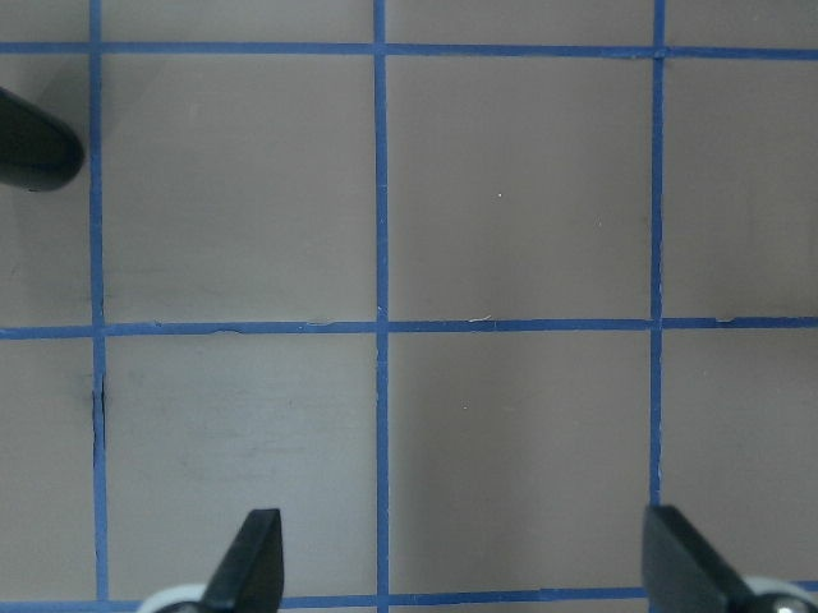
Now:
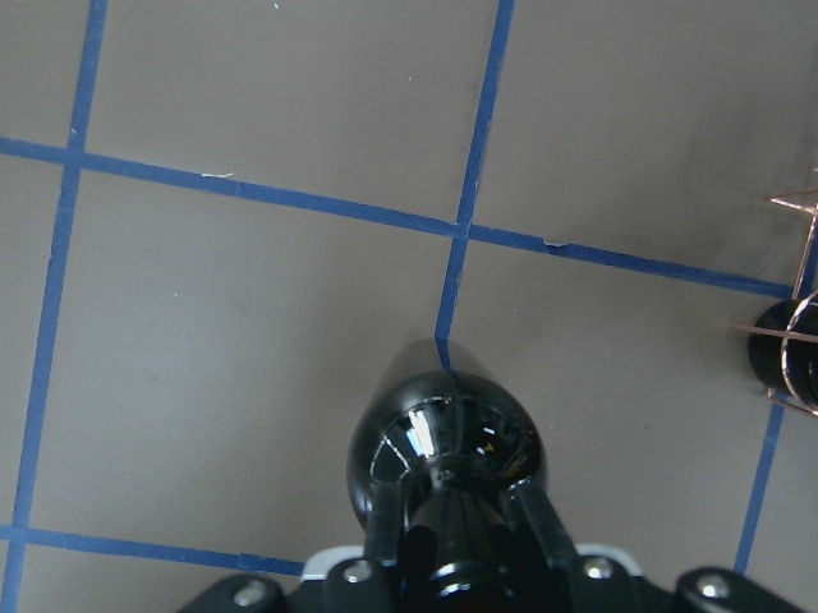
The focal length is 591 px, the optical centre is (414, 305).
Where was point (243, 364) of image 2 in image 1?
[519, 449]
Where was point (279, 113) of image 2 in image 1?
[514, 267]
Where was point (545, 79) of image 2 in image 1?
[695, 205]
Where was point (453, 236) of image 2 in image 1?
[651, 329]
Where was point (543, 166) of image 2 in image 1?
[706, 266]
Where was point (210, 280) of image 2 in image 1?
[486, 393]
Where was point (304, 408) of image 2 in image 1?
[567, 473]
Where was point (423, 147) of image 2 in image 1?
[618, 270]
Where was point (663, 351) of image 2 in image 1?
out of view
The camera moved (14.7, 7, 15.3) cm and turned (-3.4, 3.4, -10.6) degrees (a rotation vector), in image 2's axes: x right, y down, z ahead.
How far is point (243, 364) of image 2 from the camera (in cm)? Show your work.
Same point in image 1: (519, 449)
Lens distortion: small
Without the rotation = (519, 449) rotated by (3.4, -3.4, 10.6) degrees = (458, 425)
Shift in x = 458 − 243 = 215 px
Pixels from centre = 458 − 414 = 44 px
Depth = (focal length × move right − pixels from centre × move ahead) / shift = (591 × 14.7 − 44 × 15.3) / 215 = (8687.7 − 673.2) / 215 = 8014.5 / 215 = 37.3 cm
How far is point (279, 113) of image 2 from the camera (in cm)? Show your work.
Same point in image 1: (514, 267)
Lens distortion: small
Without the rotation = (514, 267) rotated by (3.4, -3.4, 10.6) degrees = (487, 248)
Shift in x = 487 − 279 = 208 px
Pixels from centre = 487 − 414 = 73 px
Depth = (focal length × move right − pixels from centre × move ahead) / shift = (591 × 14.7 − 73 × 15.3) / 208 = (8687.7 − 1116.9) / 208 = 7570.8 / 208 = 36.4 cm
